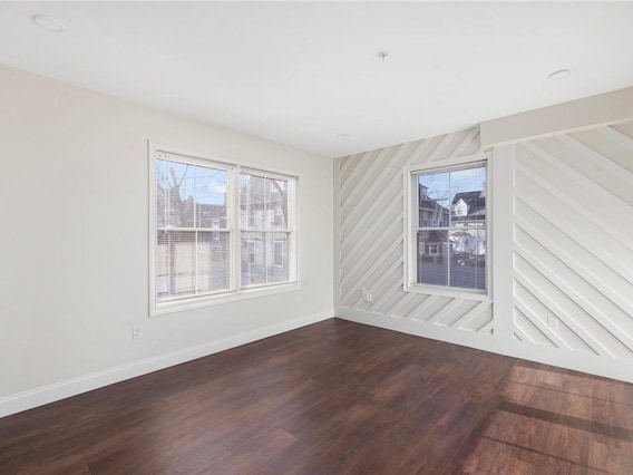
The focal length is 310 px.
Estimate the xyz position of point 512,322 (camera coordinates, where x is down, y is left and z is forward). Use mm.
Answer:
(940, -2161, 3421)

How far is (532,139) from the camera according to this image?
329cm

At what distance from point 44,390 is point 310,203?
3.56m

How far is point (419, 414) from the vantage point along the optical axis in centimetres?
234

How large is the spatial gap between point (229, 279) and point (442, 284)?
2772 mm

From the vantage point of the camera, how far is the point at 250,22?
6.31 feet

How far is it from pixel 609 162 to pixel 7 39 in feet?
16.0

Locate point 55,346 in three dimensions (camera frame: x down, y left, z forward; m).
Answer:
(0.89, 2.13, 2.58)

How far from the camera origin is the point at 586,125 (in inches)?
115

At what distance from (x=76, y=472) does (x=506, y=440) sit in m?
2.61

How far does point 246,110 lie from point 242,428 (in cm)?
285

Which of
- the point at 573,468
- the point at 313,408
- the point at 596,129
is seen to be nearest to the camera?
the point at 573,468

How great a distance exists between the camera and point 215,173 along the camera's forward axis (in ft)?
12.3

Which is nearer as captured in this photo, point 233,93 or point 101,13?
point 101,13

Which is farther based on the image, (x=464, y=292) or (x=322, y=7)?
(x=464, y=292)

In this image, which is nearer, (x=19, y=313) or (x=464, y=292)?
(x=19, y=313)

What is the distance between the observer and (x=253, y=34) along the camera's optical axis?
6.65 feet

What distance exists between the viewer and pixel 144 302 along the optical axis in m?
3.10

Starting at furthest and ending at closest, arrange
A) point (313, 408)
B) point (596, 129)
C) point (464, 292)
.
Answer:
point (464, 292) > point (596, 129) > point (313, 408)

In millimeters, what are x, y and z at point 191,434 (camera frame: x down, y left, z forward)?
(1339, 851, 2144)

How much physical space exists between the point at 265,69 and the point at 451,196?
2.80 metres

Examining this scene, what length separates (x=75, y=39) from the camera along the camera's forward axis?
209 cm

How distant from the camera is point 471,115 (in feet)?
11.0
